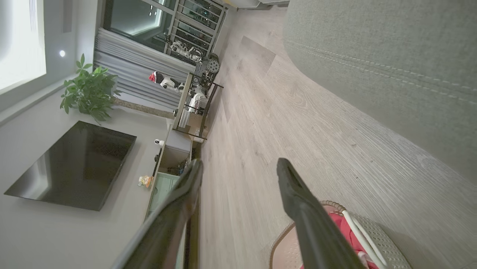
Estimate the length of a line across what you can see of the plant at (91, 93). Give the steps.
True size ≈ 87.5 cm
Edges: (68, 79), (112, 105)
Size in the image = √((112 - 68)² + (105 - 79)²) = 51 px
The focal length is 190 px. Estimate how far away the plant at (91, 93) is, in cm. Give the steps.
Distance = focal length × true size / size in the image = 190 × 87.5 / 51 = 326.0 cm
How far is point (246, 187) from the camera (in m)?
1.126
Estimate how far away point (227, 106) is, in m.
2.017
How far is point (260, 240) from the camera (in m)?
0.855
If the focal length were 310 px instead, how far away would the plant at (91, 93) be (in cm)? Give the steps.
Distance = focal length × true size / size in the image = 310 × 87.5 / 51 = 531.9 cm
